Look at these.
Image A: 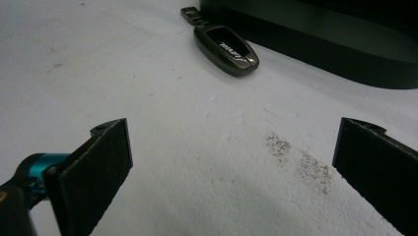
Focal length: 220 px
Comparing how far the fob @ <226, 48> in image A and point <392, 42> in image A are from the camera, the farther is point <392, 42> in image A.
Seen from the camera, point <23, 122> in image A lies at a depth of 16.7 cm.
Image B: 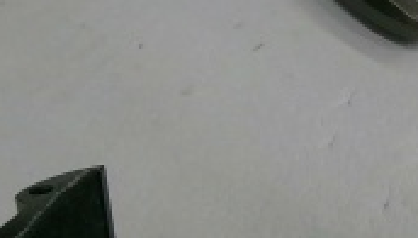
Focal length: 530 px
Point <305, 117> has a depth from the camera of 17.2 cm.
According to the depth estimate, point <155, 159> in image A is 14.7 cm from the camera.
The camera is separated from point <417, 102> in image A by 18.4 cm.
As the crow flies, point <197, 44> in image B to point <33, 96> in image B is 6.0 cm.
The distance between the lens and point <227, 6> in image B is 21.5 cm.
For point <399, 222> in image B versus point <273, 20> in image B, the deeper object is point <273, 20> in image B.
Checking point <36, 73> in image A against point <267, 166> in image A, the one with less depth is point <267, 166> in image A.
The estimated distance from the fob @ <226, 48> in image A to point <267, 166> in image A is 11.9 cm.
